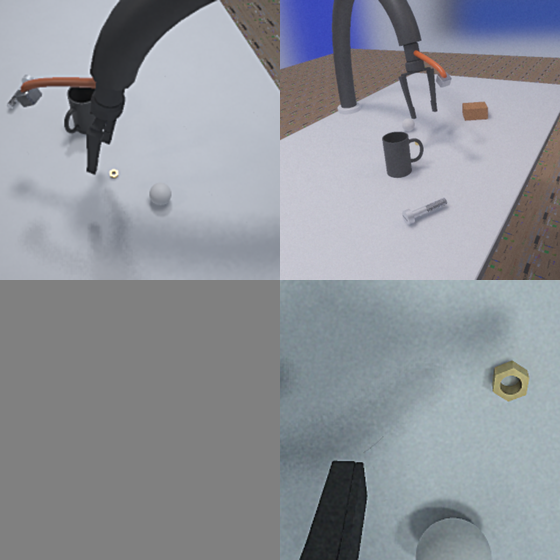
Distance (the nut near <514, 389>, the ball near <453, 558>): 0.094 m.
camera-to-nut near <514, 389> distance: 0.232 m.
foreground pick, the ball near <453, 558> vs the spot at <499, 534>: The ball near <453, 558>.
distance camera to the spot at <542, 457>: 0.259 m.
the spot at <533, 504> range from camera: 0.277 m.
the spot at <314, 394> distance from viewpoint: 0.248 m.
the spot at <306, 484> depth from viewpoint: 0.282 m.
